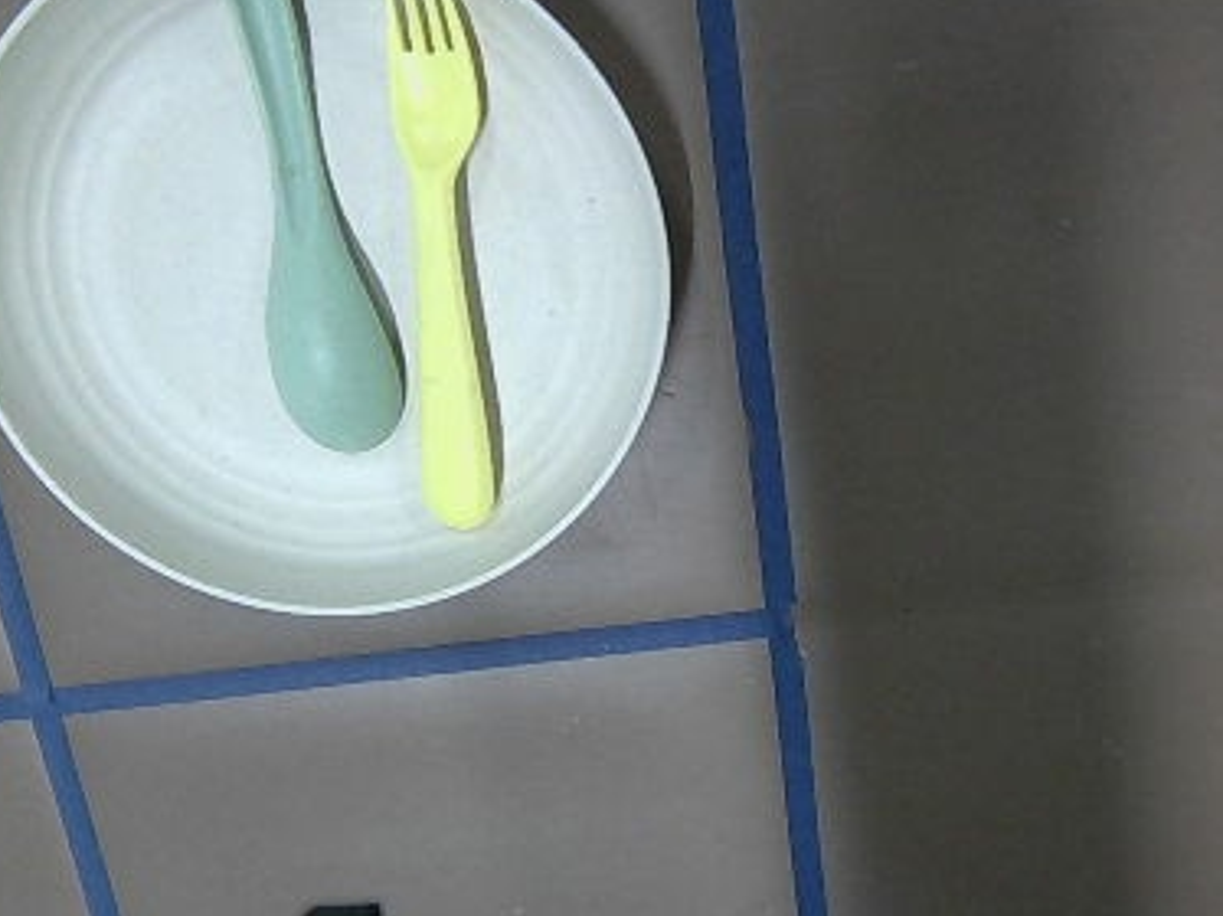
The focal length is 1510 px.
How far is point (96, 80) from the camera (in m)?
0.42
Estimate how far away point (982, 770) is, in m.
0.49
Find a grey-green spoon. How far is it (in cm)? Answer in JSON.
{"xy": [331, 338], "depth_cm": 43.9}
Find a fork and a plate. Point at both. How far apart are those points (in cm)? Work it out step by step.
Fork: at (433, 67), depth ≈ 41.8 cm
Plate: at (112, 204), depth ≈ 43.7 cm
Difference across the image ≈ 10.2 cm
Depth difference = 43.7 - 41.8 = 1.9 cm
Distance = √(difference across the image² + depth difference²) = √(10.2² + 1.9²) = 10.4 cm
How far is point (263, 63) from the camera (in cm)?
41.5
